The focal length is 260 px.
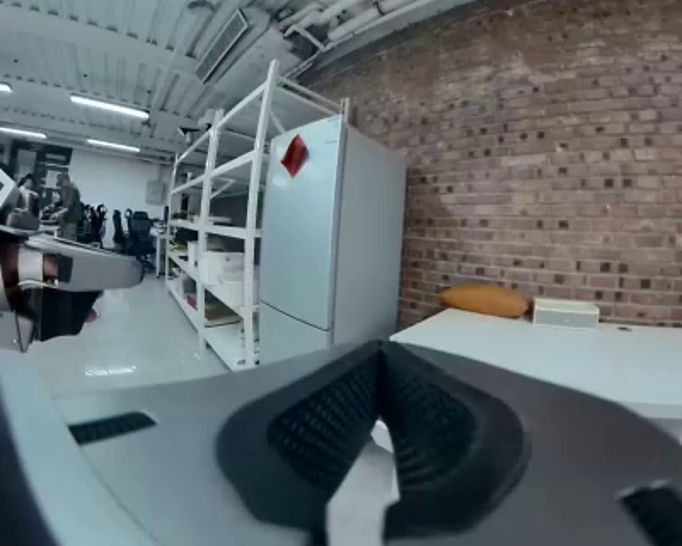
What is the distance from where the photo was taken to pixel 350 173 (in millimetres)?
990

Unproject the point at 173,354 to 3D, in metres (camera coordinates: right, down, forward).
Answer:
(-1.458, 0.742, 2.128)

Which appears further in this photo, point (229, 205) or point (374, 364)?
point (229, 205)

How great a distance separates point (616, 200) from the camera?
26.02 inches

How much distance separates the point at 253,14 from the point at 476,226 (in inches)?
92.98

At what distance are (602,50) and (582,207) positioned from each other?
808mm

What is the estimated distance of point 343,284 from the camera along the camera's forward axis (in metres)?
1.073

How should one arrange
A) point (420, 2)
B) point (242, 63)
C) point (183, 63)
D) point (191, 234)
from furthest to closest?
point (191, 234), point (183, 63), point (242, 63), point (420, 2)

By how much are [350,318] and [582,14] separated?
6.353 feet

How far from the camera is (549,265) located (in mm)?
905

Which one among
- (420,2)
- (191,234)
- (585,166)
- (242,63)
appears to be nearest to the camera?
(585,166)

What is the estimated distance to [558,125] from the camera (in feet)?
2.532

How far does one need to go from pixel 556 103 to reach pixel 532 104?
0.117 meters

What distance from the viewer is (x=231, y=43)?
1665mm

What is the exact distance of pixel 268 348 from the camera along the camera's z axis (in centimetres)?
135.0

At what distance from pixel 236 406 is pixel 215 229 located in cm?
193.7

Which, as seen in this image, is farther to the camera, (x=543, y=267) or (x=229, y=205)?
(x=229, y=205)

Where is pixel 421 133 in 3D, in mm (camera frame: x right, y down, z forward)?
(457, -796, 1283)

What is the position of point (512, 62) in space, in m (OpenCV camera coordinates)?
(0.860, -1.056, 0.844)

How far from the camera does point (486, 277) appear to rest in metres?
1.121

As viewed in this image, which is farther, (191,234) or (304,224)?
(191,234)

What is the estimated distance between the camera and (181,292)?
286.8 centimetres

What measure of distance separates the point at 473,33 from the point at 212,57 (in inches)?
95.37
